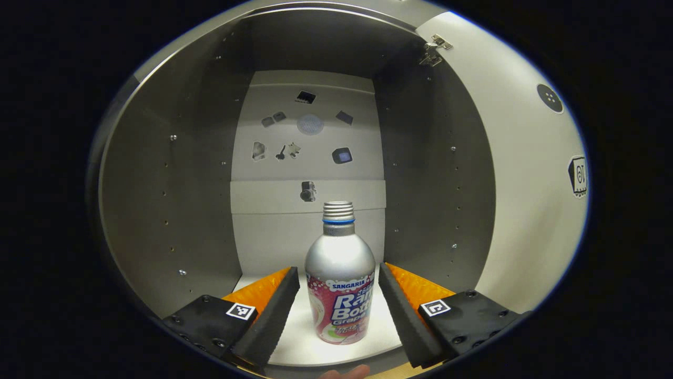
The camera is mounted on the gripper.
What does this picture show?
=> A wide-angle view from a gripper whose two jaws are on either side of a silver and pink drink container, inside an enclosure with dark side walls and a pale back.
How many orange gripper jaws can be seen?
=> Two jaws
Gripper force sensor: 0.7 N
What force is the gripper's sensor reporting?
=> 0.7 N
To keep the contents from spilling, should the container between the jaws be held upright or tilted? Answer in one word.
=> Upright
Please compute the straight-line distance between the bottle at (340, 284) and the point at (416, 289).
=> 2.3 inches
